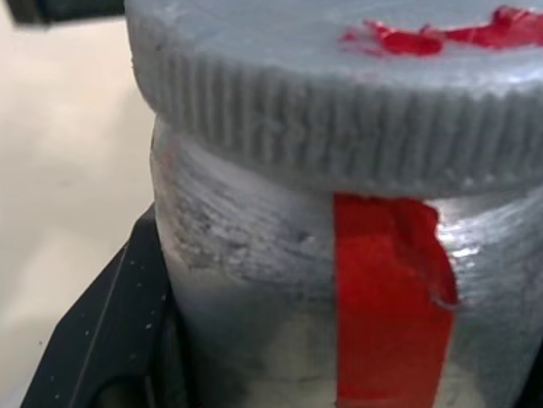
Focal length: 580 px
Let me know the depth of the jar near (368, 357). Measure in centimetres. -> 5.6 centimetres
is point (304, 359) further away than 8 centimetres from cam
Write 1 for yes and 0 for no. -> 0
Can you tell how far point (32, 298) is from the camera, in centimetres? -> 24.0 centimetres
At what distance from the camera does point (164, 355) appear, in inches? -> 2.5 inches
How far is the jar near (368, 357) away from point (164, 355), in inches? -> 0.9 inches
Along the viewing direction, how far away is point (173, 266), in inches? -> 2.5 inches
